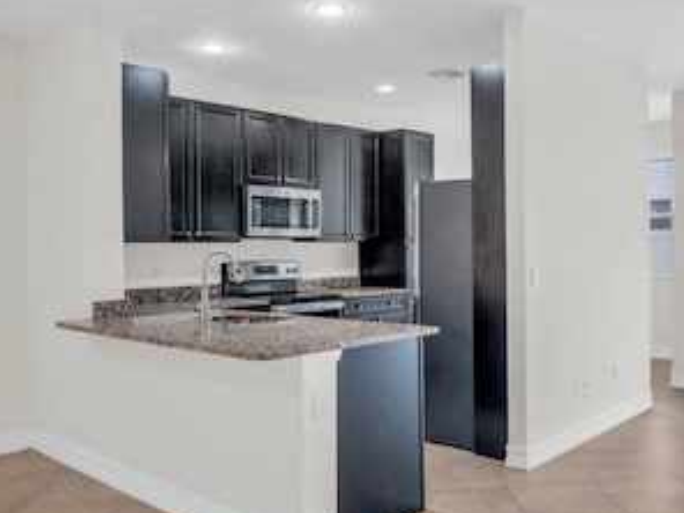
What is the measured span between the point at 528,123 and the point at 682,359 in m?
3.27

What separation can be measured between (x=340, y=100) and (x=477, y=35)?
2284mm

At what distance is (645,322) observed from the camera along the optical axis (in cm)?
516

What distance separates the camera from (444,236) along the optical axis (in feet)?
14.9

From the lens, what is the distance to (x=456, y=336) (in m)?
4.48

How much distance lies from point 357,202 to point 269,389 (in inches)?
137

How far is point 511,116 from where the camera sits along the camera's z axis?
12.9 ft

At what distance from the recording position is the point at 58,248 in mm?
4461

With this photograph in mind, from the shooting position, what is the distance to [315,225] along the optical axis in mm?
5884

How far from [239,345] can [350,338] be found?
463mm

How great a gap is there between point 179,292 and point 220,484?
243cm

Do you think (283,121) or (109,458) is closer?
(109,458)

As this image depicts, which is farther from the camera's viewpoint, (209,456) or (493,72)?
(493,72)

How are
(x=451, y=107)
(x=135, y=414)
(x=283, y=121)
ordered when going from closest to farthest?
1. (x=135, y=414)
2. (x=283, y=121)
3. (x=451, y=107)

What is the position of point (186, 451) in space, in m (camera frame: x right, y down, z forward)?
(-0.72, 0.94, 3.46)

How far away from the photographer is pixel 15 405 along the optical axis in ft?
15.7

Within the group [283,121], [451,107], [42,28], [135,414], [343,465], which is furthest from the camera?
[451,107]

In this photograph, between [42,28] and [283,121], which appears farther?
[283,121]

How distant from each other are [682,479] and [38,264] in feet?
13.4

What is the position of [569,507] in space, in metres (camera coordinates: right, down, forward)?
(1.14, 1.25, 3.33)

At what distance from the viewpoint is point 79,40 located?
4187 millimetres

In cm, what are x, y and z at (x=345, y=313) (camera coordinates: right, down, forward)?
(5, 45, 561)

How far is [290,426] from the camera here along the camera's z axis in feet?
9.51
